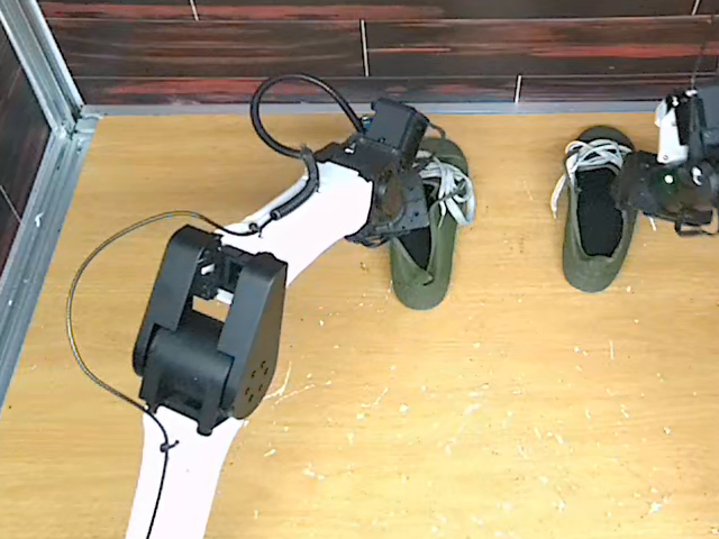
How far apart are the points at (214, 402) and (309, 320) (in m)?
0.406
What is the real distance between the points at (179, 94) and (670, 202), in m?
0.752
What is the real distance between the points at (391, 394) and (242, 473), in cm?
18.3
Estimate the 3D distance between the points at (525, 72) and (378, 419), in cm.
55.1
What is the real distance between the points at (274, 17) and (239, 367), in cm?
63.7
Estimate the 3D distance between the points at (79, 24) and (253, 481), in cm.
66.0
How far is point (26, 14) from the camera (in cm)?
109.3
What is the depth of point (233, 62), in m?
1.181
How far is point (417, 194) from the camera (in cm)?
96.9
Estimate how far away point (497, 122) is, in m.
1.208
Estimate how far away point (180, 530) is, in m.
0.629
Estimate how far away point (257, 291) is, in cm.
59.1
